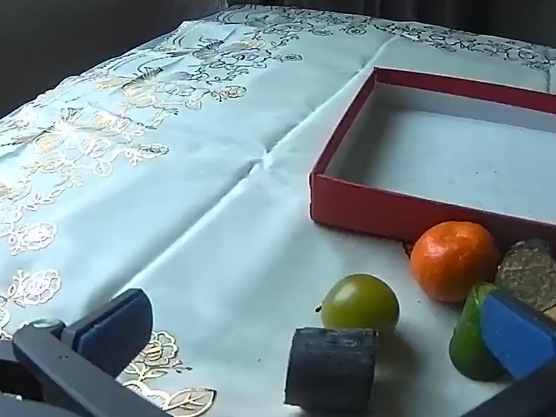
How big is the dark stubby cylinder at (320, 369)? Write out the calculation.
Physical size ≈ 3.3 cm
Edge pixels: (287, 368), (374, 372)
Size in the image = √((374 − 287)² + (372 − 368)²) = 87 px
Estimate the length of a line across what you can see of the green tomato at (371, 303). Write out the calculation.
Physical size ≈ 3.4 cm
Edge pixels: (324, 298), (398, 307)
Size in the image = √((398 − 324)² + (307 − 298)²) = 75 px
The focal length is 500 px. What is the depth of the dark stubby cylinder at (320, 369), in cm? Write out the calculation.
Depth = focal length × physical size / size in the image = 500 × 3.3 / 87 = 19.0 cm
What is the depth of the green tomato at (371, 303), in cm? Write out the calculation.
Depth = focal length × physical size / size in the image = 500 × 3.4 / 75 = 22.7 cm
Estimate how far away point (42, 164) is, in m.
0.354
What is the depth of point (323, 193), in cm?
28.7
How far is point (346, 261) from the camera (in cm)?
27.7
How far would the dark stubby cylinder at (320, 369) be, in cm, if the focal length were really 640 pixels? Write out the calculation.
Depth = focal length × physical size / size in the image = 640 × 3.3 / 87 = 24.3 cm
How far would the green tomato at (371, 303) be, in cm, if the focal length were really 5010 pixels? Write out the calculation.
Depth = focal length × physical size / size in the image = 5010 × 3.4 / 75 = 227.1 cm
